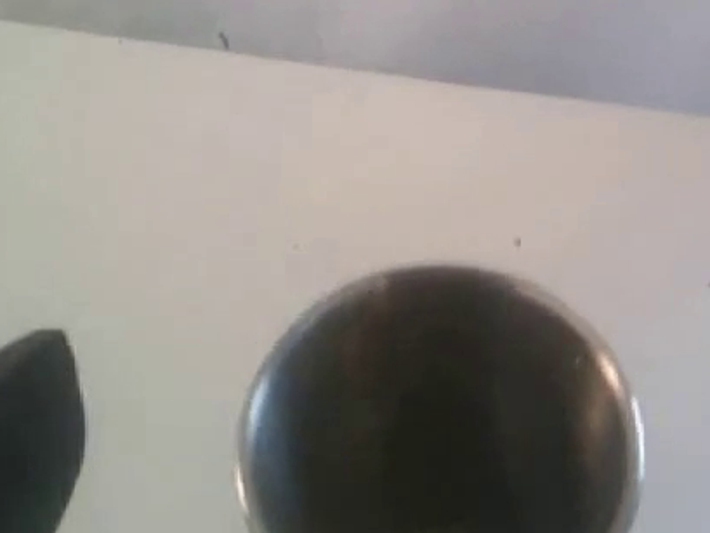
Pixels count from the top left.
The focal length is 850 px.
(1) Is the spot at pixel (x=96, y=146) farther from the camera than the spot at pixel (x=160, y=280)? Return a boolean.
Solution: True
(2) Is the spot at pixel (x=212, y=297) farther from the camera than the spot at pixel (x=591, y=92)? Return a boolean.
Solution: False
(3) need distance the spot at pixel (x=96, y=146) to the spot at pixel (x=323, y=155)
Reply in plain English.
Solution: Estimated: 4.9 in.
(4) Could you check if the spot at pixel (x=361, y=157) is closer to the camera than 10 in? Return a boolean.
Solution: False
